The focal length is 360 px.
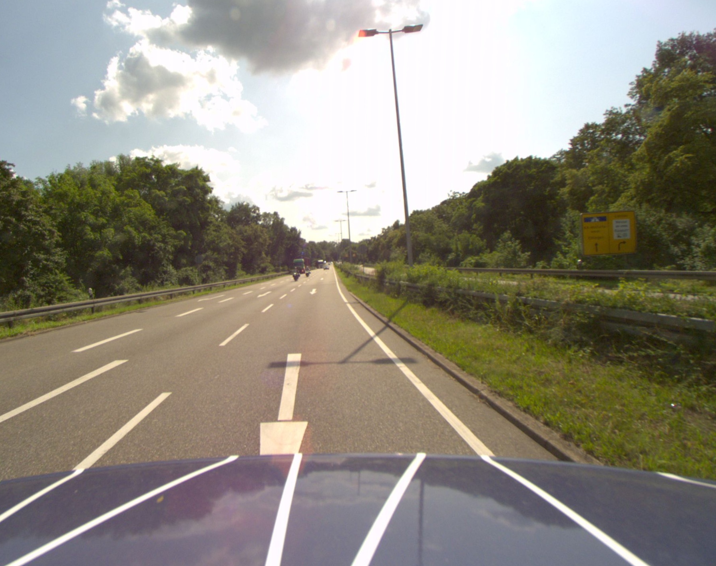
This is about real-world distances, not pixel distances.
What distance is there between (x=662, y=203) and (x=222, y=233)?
38656mm

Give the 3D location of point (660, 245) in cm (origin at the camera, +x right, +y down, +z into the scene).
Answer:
(1528, -201, 2176)

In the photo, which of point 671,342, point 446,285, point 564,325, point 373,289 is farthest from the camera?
point 373,289

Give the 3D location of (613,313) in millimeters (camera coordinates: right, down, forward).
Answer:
(3188, 382, 5321)

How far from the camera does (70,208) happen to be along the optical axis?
838 inches

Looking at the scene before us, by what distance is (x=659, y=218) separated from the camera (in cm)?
2209

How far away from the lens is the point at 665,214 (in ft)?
72.2

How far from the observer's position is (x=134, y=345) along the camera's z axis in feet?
27.0

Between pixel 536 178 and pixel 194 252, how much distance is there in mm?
49432

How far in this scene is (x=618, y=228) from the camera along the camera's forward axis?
21.5m

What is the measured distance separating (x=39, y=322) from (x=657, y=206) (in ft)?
109

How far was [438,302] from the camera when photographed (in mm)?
10736

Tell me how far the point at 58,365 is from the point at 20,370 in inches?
25.4

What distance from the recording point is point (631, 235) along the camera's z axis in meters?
21.6

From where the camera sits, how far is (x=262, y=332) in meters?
9.61

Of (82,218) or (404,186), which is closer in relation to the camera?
(404,186)

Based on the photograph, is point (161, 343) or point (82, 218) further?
point (82, 218)

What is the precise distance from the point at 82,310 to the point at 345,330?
11052mm

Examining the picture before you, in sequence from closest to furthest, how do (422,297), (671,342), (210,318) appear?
(671,342) → (422,297) → (210,318)

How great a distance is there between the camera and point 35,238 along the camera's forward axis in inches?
566

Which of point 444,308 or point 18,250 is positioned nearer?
point 444,308

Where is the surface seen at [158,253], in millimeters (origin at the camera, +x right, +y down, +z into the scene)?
(-16314, -2371, 27223)

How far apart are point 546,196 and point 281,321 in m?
56.9
